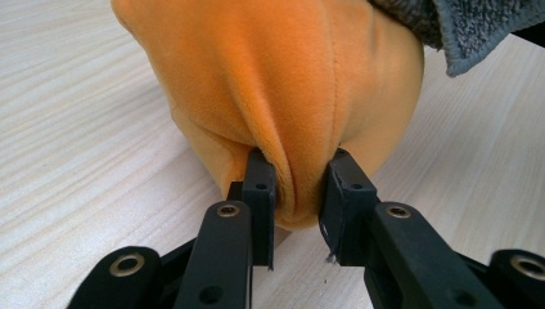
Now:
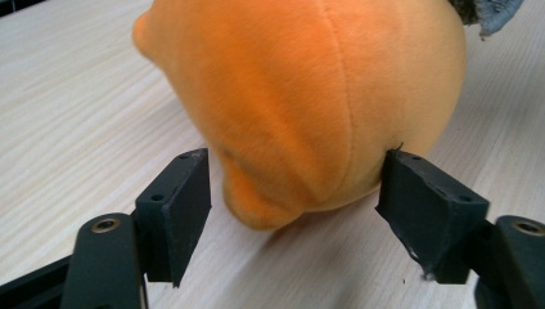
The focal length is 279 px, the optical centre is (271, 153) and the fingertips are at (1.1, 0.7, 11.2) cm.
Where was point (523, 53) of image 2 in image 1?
[460, 95]
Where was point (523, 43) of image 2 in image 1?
[461, 86]
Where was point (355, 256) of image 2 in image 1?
[289, 256]
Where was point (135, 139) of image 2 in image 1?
[91, 116]
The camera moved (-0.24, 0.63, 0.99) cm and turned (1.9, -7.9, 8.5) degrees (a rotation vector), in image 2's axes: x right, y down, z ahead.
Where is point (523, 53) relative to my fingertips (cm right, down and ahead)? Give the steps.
Match in image 1: (460, 95)
Lens distortion: small
Without the rotation = (460, 95) rotated by (-1.9, 7.9, -8.5) degrees = (508, 66)
Shift in x = 508 - 523 = -15 px
Pixels from centre = 508 - 271 = 237 px
Depth = (focal length * move right - pixels from centre * move ahead) / shift = (279 * (-0.24) - 237 * 0.99) / (-15) = (-66.96 - 234.63) / (-15) = -301.59 / (-15) = 20.1 cm
Right of the camera ~ 18.4 cm
Down from the camera ~ -7.3 cm
Offset = (right, down, depth) - fingertips = (18.4, -7.3, 20.1) - (1.1, 0.7, 11.2) = (17.3, -8.0, 8.9) cm
Would the fingertips close on that exact spot? no
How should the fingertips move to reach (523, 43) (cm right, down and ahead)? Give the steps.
Match in image 1: (461, 86)
Lens distortion: small
Without the rotation = (461, 86) rotated by (-1.9, 7.9, -8.5) degrees = (508, 56)
Shift in x = 508 - 523 = -15 px
Pixels from centre = 508 - 271 = 237 px
Depth = (focal length * move right - pixels from centre * move ahead) / shift = (279 * (-0.24) - 237 * 0.99) / (-15) = (-66.96 - 234.63) / (-15) = -301.59 / (-15) = 20.1 cm
Right of the camera ~ 18.3 cm
Down from the camera ~ -8.0 cm
Offset = (right, down, depth) - fingertips = (18.3, -8.0, 20.1) - (1.1, 0.7, 11.2) = (17.2, -8.7, 8.9) cm
Would the fingertips close on that exact spot? no
